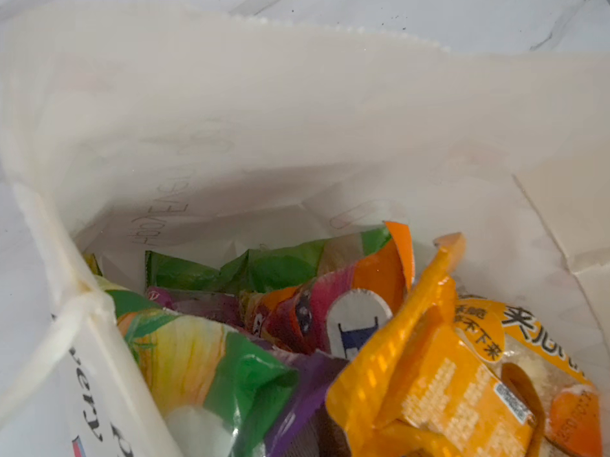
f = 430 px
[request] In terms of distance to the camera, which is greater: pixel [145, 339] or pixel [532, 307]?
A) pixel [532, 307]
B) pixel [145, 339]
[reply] A
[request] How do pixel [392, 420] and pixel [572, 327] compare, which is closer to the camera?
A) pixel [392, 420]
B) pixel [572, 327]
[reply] A
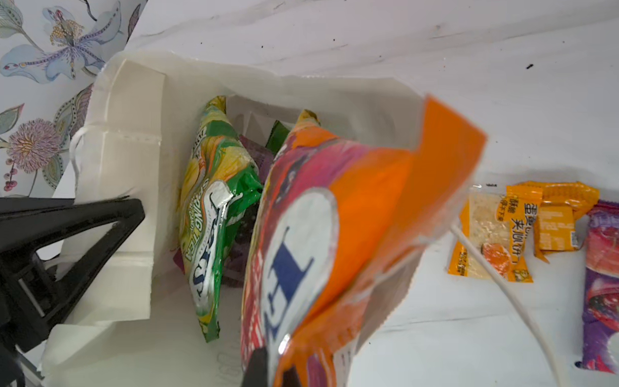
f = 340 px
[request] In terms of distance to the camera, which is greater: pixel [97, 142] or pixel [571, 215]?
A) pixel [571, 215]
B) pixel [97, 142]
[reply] A
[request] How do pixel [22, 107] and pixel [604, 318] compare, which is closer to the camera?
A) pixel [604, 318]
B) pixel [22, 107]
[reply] A
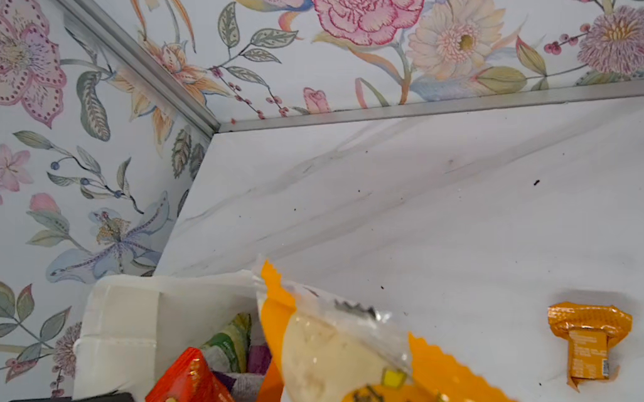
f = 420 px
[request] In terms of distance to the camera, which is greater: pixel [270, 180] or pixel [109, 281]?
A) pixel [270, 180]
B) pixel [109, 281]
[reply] A
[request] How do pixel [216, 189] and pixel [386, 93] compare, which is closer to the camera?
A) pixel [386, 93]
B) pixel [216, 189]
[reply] A
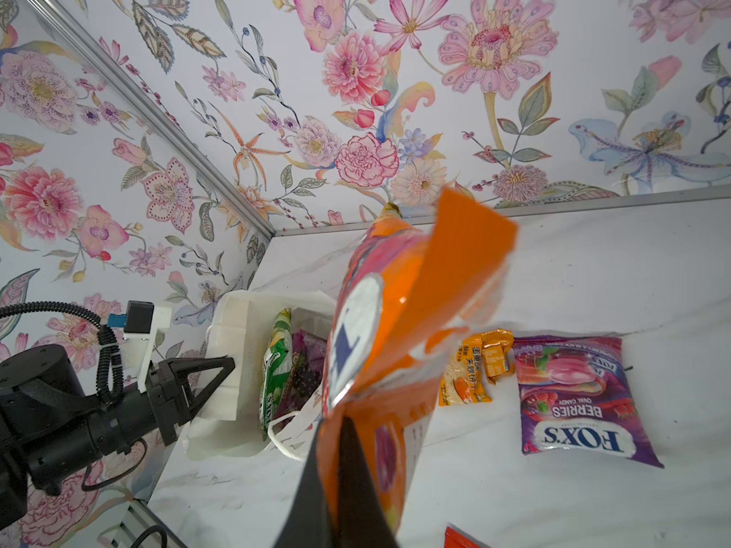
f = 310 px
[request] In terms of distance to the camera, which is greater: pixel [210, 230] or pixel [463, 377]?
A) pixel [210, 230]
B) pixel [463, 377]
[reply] A
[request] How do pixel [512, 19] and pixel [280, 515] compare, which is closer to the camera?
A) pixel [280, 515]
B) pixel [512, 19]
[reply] B
